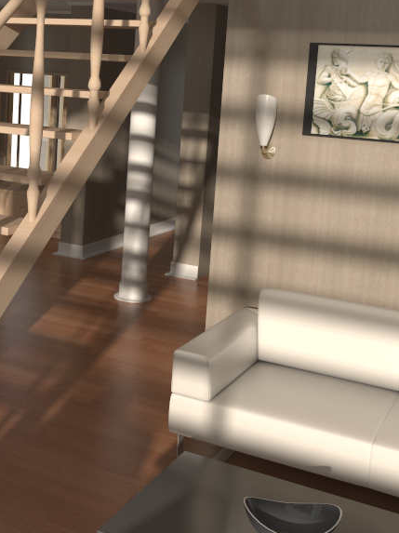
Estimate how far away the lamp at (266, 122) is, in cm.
445.0
